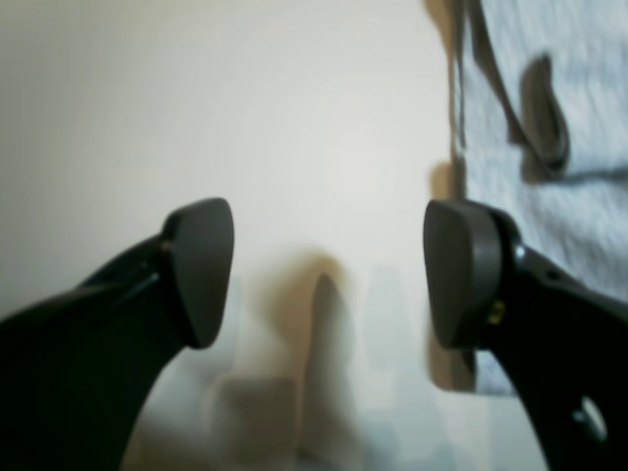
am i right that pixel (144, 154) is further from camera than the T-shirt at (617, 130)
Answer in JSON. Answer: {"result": true}
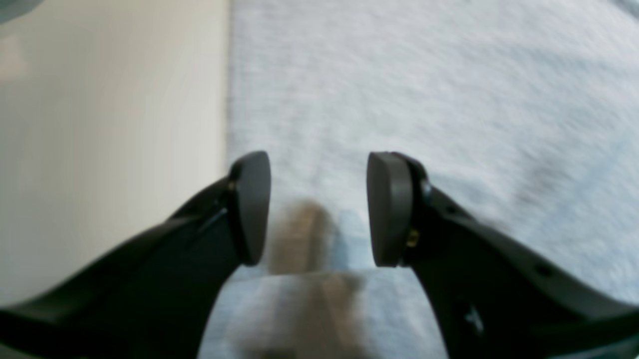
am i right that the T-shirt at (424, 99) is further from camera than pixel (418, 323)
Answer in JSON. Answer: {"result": true}
